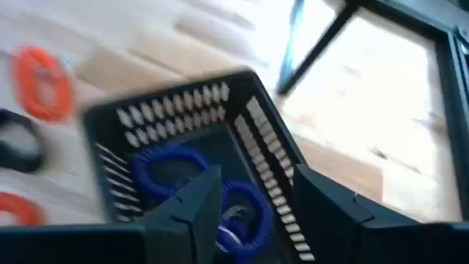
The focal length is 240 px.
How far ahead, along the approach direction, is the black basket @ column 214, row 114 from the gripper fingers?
88 millimeters
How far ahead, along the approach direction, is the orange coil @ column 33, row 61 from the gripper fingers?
92 millimeters
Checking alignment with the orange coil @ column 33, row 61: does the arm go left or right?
left
